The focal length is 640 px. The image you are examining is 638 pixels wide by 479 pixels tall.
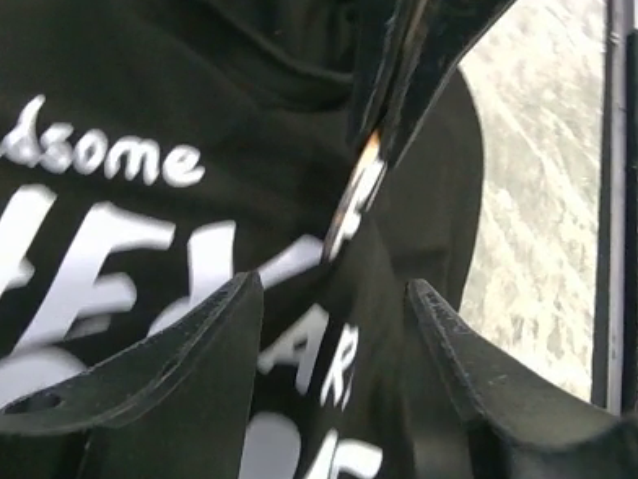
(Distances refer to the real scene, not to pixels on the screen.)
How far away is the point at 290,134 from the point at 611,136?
0.266 m

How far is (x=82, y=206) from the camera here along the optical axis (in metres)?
0.191

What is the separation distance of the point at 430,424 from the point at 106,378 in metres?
0.047

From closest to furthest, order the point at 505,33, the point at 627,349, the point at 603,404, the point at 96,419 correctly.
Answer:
the point at 96,419
the point at 603,404
the point at 627,349
the point at 505,33

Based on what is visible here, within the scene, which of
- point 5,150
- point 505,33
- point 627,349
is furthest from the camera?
point 505,33

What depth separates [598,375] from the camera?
32.2 centimetres

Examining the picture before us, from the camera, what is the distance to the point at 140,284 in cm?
18.6

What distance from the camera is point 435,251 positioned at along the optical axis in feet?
0.859

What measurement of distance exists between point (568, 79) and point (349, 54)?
0.194 metres

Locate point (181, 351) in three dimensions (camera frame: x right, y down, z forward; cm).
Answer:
(-2.1, 1.7, 9.9)

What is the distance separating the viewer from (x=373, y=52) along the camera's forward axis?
0.409 feet

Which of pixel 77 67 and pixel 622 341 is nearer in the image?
pixel 77 67

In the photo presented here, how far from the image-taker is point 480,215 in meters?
0.309

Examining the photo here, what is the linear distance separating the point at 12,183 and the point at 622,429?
7.33 inches

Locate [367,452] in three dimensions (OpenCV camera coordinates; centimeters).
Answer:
(1.6, 7.1, 21.5)

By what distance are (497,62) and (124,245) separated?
0.249 meters

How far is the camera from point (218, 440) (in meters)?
0.108

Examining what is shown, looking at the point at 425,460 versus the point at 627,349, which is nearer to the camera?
the point at 425,460

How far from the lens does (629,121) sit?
417 millimetres

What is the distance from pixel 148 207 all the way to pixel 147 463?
13.2 cm

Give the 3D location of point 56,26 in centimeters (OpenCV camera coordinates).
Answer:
(-8.8, -7.1, 21.5)

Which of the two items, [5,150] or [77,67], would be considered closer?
[5,150]

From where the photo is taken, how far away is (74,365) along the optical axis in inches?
6.65
